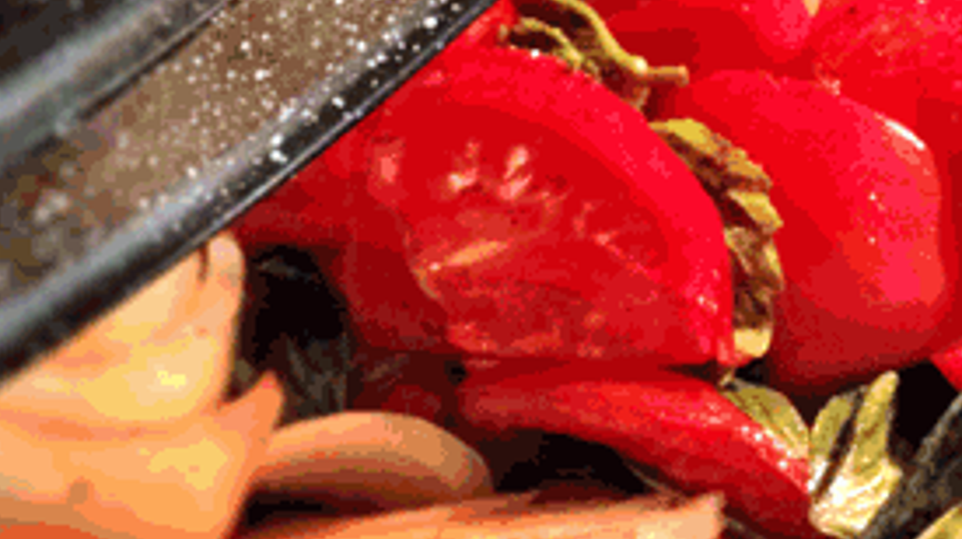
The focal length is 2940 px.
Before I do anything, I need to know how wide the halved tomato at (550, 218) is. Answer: about 59 mm
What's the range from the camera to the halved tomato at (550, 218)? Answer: about 433 mm
